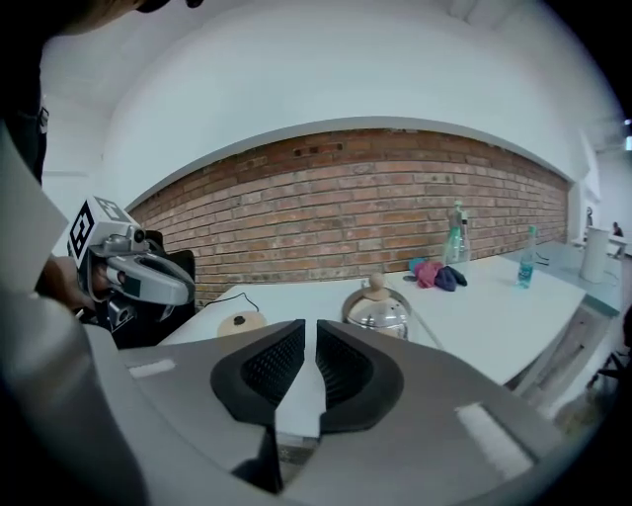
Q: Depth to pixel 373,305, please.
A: about 17.8 cm
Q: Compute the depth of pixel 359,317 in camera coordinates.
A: about 17.6 cm
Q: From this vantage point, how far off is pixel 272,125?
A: about 49.3 cm
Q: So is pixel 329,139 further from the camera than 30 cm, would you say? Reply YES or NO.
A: YES
